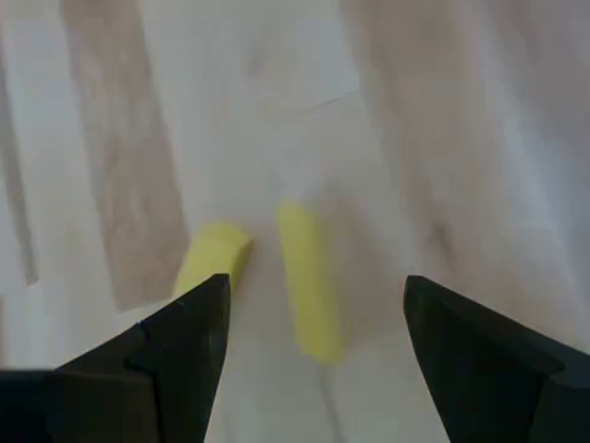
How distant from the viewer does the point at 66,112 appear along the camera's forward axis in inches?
7.76

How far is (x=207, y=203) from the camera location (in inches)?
6.60

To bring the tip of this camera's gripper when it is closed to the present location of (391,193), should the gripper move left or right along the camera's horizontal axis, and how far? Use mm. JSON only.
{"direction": "right", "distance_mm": 28}

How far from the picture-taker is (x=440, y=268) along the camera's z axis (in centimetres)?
13.7

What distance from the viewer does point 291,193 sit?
0.156 metres

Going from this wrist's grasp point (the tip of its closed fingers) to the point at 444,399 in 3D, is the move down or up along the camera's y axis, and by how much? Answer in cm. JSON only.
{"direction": "down", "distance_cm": 1.9}

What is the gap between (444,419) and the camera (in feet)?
0.284

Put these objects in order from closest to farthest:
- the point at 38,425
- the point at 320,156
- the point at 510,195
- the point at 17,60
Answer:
the point at 38,425 → the point at 510,195 → the point at 320,156 → the point at 17,60

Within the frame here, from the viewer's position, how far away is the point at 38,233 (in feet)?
0.644

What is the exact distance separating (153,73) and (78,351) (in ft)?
0.442

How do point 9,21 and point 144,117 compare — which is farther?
point 9,21

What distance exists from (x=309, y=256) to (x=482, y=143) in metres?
0.072

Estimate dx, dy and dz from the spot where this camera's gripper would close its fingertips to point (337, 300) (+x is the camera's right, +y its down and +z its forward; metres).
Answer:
(0.009, 0.010, 0.038)

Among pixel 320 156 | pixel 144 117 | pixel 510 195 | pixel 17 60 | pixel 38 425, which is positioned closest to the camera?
pixel 38 425

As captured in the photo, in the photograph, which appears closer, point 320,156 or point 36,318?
point 320,156

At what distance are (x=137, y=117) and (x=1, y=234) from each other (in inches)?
3.99

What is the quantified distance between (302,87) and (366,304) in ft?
0.286

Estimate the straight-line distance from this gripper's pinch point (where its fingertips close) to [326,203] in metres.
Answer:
0.050

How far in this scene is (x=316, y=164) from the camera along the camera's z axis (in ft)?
0.506

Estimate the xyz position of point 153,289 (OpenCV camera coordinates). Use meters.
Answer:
(-0.062, 0.030, 0.172)

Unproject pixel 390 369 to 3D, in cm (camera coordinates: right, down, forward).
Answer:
(3.3, 5.2, 13.9)

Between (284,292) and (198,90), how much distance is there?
3.75 inches

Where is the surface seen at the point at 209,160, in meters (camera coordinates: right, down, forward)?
(-0.037, -0.026, 0.169)

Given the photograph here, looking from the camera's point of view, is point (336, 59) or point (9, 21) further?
point (9, 21)

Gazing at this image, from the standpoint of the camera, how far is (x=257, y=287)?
0.157 m

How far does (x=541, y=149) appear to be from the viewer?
0.430ft

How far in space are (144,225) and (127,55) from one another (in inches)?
3.28
